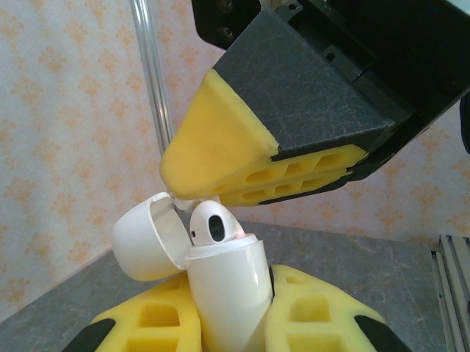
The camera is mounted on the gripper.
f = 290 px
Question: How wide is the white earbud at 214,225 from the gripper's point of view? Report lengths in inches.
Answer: around 0.5 inches

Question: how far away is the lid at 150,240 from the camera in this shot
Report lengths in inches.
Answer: around 2.7 inches

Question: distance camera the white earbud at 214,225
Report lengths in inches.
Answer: around 2.9 inches

